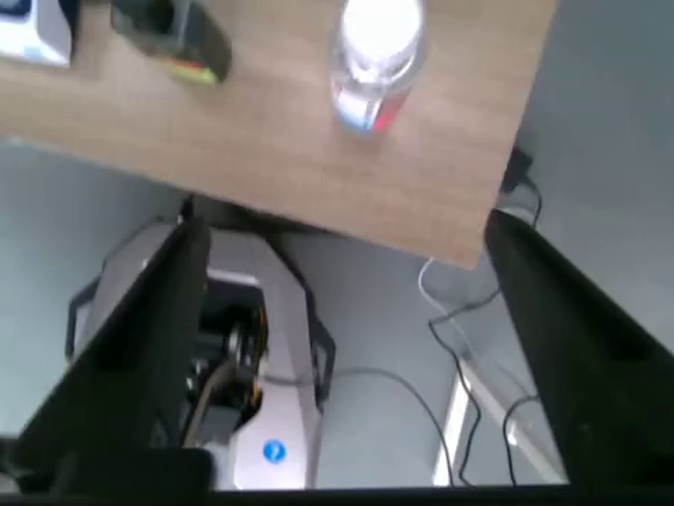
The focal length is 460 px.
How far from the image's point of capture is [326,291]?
117.9cm

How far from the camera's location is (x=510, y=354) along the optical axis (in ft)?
3.892

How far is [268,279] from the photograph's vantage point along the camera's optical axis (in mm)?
898

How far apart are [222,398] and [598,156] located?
1.073 meters

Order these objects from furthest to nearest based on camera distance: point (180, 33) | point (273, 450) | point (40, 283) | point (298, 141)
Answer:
point (40, 283)
point (273, 450)
point (298, 141)
point (180, 33)

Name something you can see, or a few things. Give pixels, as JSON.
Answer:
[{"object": "water bottle", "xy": [374, 63]}]

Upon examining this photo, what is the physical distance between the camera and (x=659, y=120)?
118.9 centimetres

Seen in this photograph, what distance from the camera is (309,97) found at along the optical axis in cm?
42.5

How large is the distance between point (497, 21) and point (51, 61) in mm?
419

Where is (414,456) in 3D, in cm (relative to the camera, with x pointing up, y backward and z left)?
(-52.5, -119.3, -20.0)

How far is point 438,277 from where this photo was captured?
1185 mm

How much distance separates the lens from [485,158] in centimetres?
43.1

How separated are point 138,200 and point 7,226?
370mm

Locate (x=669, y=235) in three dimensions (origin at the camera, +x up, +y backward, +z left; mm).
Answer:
(45, -1203, -841)

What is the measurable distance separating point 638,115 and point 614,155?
0.371 feet

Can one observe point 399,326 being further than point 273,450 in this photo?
Yes

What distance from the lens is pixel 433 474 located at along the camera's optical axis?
1.196 m

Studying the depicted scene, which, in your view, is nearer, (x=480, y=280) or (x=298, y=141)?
(x=298, y=141)
